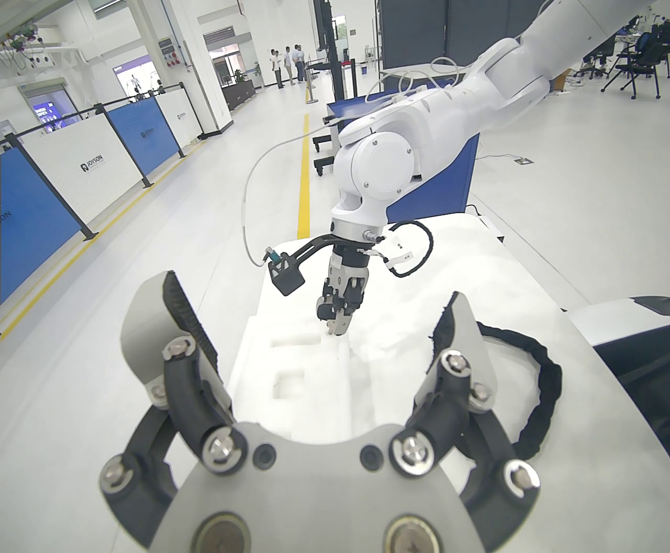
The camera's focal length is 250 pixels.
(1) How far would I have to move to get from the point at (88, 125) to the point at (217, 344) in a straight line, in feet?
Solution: 11.4 feet
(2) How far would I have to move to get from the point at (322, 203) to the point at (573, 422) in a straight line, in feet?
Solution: 6.9 feet
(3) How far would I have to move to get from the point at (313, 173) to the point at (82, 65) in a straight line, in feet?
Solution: 18.7 feet
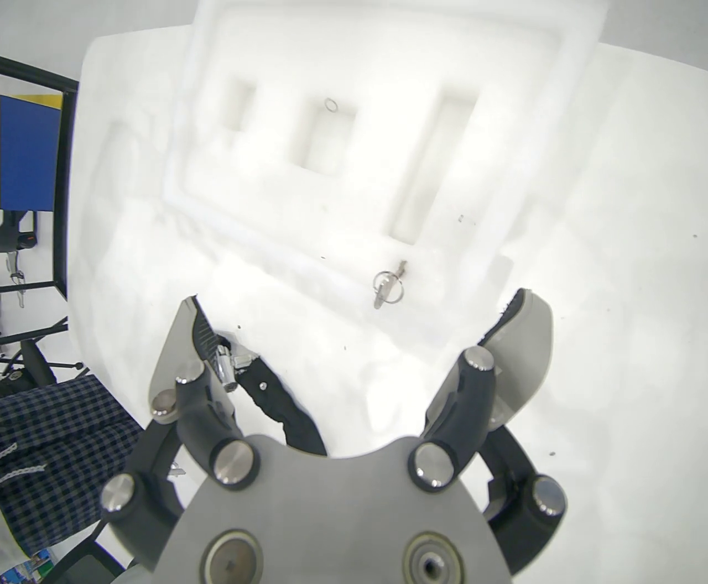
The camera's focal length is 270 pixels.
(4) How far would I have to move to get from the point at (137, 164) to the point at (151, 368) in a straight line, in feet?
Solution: 1.0 feet
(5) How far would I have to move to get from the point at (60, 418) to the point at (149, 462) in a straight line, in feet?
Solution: 2.8 feet
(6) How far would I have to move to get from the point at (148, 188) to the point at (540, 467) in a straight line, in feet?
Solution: 1.7 feet
